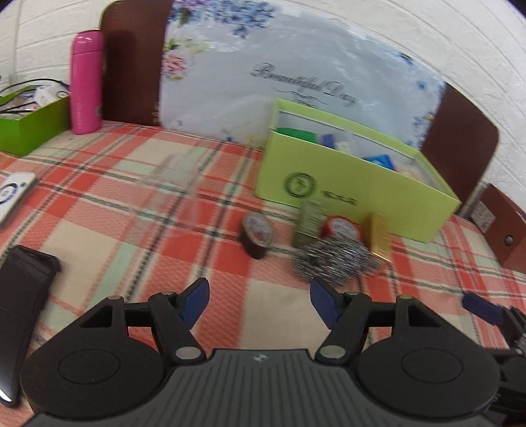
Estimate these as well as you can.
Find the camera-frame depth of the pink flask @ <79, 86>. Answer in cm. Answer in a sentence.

The pink flask @ <79, 86> lies at roughly 28.7 cm from the camera.

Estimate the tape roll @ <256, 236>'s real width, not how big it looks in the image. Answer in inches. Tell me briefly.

In reality, the tape roll @ <256, 236> is 1.2 in wide.

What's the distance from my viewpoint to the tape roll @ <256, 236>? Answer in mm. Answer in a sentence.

The tape roll @ <256, 236> appears at a camera distance of 223 mm.

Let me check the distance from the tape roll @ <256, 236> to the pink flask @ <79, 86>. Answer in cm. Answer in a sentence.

The distance of the tape roll @ <256, 236> from the pink flask @ <79, 86> is about 40.1 cm.

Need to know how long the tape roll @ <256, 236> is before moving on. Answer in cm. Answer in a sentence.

Based on the photo, the length of the tape roll @ <256, 236> is estimated at 4.6 cm.

